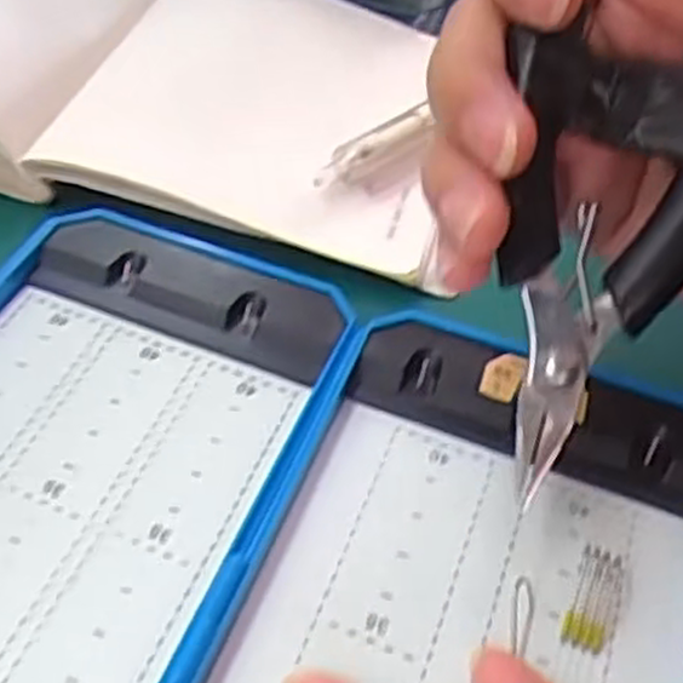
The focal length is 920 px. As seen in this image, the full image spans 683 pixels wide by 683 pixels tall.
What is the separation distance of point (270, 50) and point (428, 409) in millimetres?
172

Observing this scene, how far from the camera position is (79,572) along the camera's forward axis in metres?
0.179

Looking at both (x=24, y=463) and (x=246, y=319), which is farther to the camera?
(x=246, y=319)

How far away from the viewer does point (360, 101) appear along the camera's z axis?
0.334 meters

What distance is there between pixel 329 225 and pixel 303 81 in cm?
9.4

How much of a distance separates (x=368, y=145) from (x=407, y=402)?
85 mm

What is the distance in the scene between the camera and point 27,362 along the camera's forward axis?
0.704ft

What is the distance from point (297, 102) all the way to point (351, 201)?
8.2 centimetres

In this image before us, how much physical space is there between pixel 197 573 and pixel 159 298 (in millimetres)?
76

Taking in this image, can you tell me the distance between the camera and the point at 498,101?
16.7cm

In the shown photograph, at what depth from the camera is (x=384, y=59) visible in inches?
13.09

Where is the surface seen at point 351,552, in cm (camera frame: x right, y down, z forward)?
(0.2, 4.3, 19.0)

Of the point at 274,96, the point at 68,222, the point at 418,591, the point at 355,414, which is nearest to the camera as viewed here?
the point at 418,591

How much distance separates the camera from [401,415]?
0.707ft

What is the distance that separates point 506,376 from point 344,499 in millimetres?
50

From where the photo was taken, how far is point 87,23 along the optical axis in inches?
11.91

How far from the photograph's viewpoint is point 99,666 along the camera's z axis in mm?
167

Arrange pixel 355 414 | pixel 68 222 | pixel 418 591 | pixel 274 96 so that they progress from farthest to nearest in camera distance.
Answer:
pixel 274 96 > pixel 68 222 > pixel 355 414 > pixel 418 591

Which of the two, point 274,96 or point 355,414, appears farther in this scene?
point 274,96

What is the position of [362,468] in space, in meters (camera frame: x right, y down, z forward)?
(0.004, 0.028, 0.206)

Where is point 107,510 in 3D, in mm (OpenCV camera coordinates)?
(-49, 36, 190)

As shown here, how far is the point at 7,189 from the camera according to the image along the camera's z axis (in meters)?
0.258

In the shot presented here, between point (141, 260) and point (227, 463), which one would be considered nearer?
point (227, 463)
